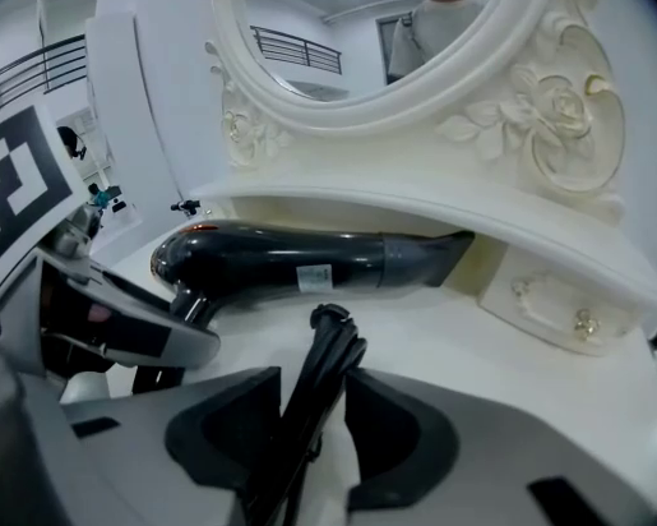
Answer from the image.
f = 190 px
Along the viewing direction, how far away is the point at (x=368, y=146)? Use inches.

That's 9.2 in.

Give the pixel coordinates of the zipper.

No zipper in view, so I can't say.

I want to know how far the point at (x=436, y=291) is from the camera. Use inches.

Approximately 7.0 in.

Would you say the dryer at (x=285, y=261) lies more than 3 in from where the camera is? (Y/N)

Y

